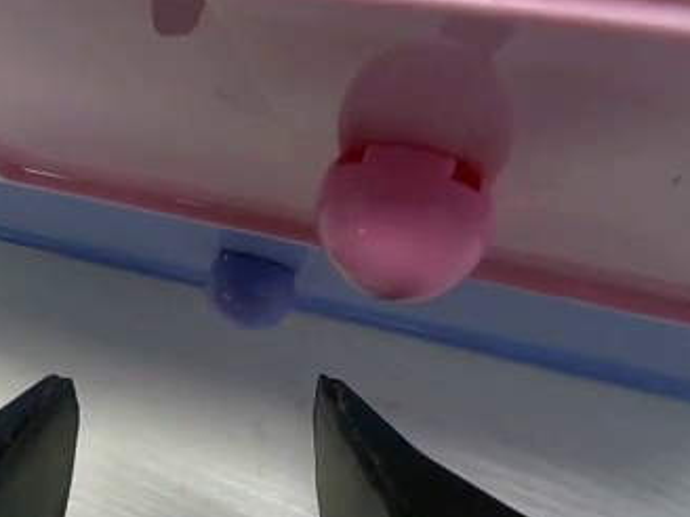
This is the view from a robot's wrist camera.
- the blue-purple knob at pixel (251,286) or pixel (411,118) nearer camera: pixel (411,118)
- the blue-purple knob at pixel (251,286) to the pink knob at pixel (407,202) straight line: 90 mm
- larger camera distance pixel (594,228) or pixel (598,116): pixel (594,228)
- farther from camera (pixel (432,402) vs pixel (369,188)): pixel (432,402)
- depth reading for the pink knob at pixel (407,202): 86 mm
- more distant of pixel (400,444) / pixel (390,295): pixel (400,444)
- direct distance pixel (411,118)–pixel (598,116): 17 mm
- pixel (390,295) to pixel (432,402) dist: 117 mm
